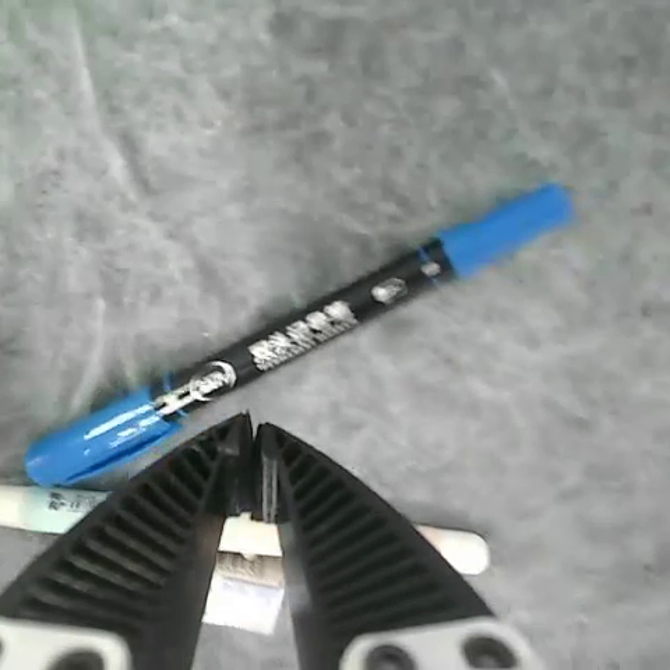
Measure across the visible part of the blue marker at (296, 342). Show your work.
Real span ≈ 14.5 cm
Edges: (31, 480), (571, 200)
Span in pixels = √((571 - 31)² + (480 - 200)²) = 608 px
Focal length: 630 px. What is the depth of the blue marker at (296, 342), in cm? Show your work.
Distance from the camera = focal length · real span / span in pixels = 630 · 14.5 / 608 = 15.0 cm
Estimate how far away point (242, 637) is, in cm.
20.0
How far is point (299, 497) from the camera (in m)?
0.110
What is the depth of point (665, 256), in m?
0.143
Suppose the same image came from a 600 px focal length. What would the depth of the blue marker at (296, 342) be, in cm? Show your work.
Distance from the camera = focal length · real span / span in pixels = 600 · 14.5 / 608 = 14.3 cm
